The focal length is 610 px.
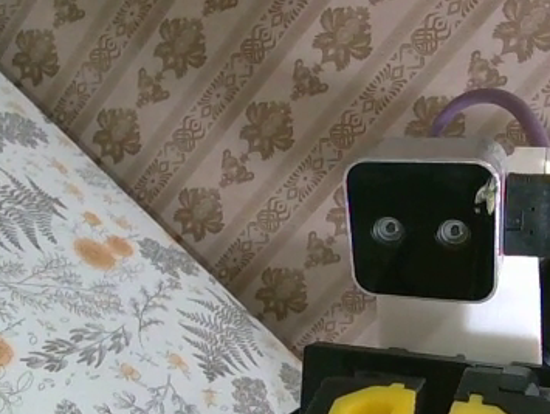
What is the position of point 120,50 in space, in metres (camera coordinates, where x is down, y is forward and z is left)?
(-0.184, 0.768, 0.181)

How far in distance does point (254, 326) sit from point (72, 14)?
1.430 ft

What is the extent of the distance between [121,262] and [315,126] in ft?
0.858

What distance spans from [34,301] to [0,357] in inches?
2.78

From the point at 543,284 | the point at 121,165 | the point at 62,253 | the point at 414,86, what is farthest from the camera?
the point at 121,165

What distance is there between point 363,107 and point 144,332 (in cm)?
33.7

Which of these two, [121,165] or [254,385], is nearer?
[254,385]

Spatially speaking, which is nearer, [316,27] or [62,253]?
[62,253]

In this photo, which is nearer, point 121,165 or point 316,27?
point 316,27

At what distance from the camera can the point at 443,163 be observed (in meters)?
0.154

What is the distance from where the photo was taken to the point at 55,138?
71.6 cm

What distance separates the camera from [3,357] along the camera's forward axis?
42.2cm

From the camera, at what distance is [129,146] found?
0.780 m

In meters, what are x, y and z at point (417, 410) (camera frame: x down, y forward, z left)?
(0.054, 0.154, -0.038)

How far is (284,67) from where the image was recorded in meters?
0.705

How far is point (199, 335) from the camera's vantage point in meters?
0.592

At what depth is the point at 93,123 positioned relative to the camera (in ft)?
2.598

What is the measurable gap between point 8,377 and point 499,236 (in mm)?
363

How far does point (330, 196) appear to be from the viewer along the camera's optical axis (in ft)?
2.309

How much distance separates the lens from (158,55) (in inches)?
29.62

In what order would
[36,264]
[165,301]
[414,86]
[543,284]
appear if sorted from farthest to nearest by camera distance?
1. [414,86]
2. [165,301]
3. [36,264]
4. [543,284]

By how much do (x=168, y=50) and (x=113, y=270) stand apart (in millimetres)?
292

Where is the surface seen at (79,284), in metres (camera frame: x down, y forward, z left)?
(0.068, 0.537, 0.166)
